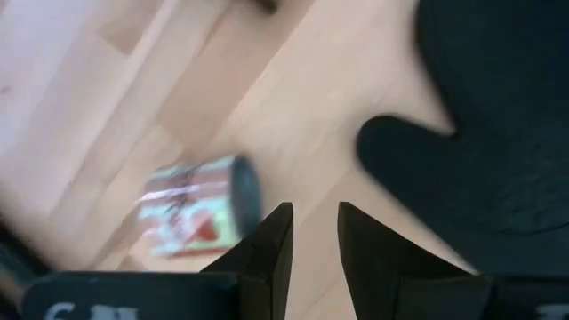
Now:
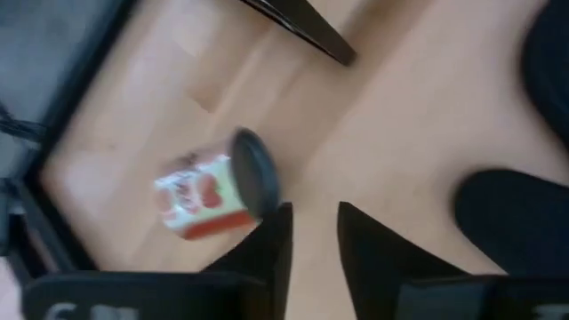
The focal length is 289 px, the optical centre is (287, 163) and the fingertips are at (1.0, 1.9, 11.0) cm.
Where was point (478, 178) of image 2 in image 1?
[373, 124]
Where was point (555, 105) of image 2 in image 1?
[435, 62]
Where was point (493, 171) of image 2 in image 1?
[383, 117]
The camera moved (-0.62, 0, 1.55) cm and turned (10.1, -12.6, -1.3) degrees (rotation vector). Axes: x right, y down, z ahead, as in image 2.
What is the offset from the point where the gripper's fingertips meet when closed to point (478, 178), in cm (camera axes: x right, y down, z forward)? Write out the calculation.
Same point in image 1: (373, 124)
Lens distortion: small, but the point shifts too little to triangulate reliably
Depth by eye ~ 16.1 cm
Right of the camera ~ 10.8 cm
Down from the camera ~ 0.9 cm
Offset = (right, down, depth) - fingertips = (10.8, 0.9, 16.1) - (1.0, 1.9, 11.0) = (9.8, -1.0, 5.1) cm
Is that point where the fingertips would close? no
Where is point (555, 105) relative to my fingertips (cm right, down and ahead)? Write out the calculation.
Same point in image 1: (435, 62)
Lens distortion: small
Without the rotation = (435, 62) rotated by (-10.1, 12.6, 1.3) degrees = (519, 110)
Disparity in x = 519 - 555 = -36 px
Pixels from centre = 519 - 287 = 232 px
Depth = (focal length * move right - pixels from centre * move ahead) / disparity = (289 * (-0.62) - 232 * 1.55) / (-36) = (-179.18 - 359.6) / (-36) = -538.78 / (-36) = 15.0 cm
Right of the camera ~ 14.1 cm
Down from the camera ~ -3.0 cm
Offset = (right, down, depth) - fingertips = (14.1, -3.0, 15.0) - (1.0, 1.9, 11.0) = (13.1, -4.9, 4.0) cm
Is that point where the fingertips would close? no
